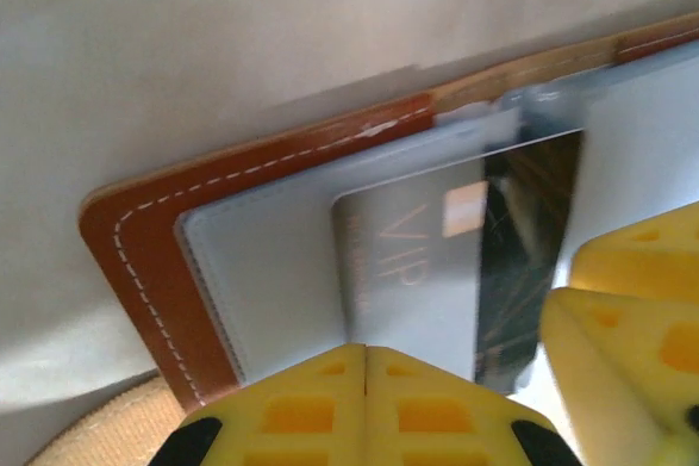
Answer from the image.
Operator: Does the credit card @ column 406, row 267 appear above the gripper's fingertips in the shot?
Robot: yes
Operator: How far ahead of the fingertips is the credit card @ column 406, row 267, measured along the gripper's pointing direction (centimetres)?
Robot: 1.0
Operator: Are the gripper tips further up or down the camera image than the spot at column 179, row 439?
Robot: up
